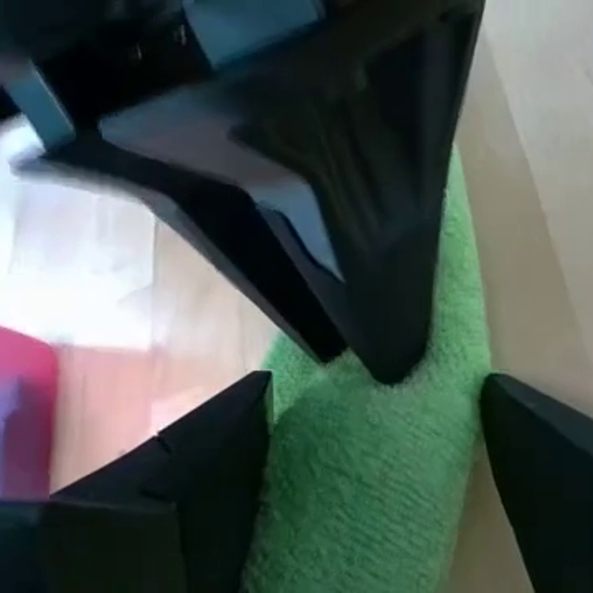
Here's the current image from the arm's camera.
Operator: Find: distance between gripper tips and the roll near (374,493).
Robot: The gap from the gripper tips to the roll near (374,493) is around 22 mm.
